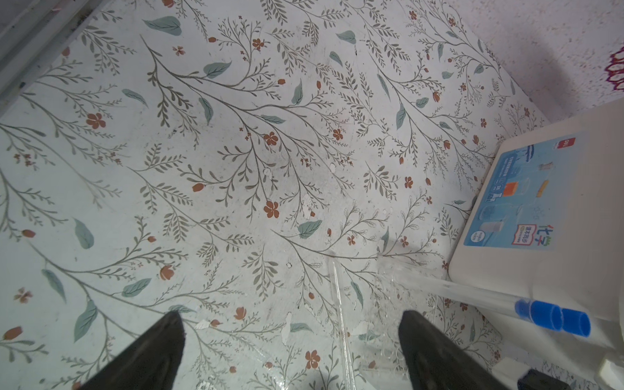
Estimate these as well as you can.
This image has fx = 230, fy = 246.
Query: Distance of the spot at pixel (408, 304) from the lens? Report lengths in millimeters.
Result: 325
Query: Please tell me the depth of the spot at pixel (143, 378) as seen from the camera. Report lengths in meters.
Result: 0.066
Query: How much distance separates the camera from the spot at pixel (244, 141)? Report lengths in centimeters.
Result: 24.9
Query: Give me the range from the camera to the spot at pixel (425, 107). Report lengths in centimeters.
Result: 37.5
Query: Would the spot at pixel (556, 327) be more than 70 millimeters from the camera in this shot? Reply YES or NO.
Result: YES
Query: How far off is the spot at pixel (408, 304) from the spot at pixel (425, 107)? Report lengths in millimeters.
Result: 276
